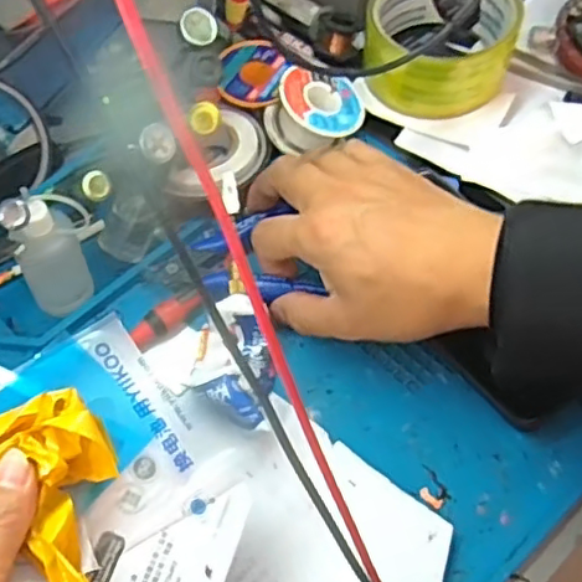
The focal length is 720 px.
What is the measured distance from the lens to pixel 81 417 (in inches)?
10.99

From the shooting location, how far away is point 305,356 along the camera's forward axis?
1.329ft

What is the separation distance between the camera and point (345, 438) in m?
0.384

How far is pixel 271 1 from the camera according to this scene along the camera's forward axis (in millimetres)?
512

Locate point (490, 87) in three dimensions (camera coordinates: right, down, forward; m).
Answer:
(0.118, -0.120, 0.460)

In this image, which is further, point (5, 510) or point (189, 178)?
point (189, 178)

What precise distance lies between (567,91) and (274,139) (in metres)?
0.182

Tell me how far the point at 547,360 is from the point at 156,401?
0.176 meters

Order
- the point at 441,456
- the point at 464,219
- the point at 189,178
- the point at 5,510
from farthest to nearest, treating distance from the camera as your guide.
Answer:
the point at 189,178 > the point at 441,456 > the point at 464,219 > the point at 5,510

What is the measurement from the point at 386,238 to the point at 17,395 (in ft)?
0.596

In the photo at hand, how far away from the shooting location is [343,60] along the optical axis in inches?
19.66

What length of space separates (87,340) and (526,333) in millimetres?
195

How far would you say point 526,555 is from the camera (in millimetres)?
357

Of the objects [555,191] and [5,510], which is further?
[555,191]

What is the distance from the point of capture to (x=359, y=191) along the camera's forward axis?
0.365 meters

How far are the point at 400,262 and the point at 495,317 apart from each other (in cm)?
4.9

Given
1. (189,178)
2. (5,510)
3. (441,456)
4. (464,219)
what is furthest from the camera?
(189,178)

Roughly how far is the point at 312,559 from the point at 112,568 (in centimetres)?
10.4

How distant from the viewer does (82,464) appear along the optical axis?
0.291 meters

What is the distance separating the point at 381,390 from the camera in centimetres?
39.9

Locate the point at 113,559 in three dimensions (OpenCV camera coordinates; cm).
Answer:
(-7.5, 11.4, 29.1)

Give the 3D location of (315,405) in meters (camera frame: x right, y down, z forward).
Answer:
(0.013, 0.064, 0.392)

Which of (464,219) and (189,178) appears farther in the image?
(189,178)
